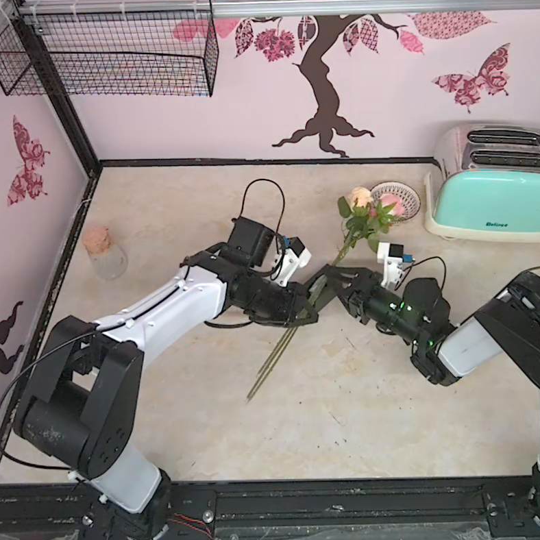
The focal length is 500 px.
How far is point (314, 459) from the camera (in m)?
0.808
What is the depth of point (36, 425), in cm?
45.9
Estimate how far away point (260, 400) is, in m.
0.877
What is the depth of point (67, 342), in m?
0.463
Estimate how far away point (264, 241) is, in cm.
74.8
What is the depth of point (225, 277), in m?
0.635
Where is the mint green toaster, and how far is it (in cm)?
(488, 192), 100.6 cm
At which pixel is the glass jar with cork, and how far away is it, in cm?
(109, 261), 98.8 cm
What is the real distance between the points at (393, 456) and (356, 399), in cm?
10.6
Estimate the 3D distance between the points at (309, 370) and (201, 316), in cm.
36.0
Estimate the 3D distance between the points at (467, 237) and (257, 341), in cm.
49.9
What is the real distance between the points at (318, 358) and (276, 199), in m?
0.394
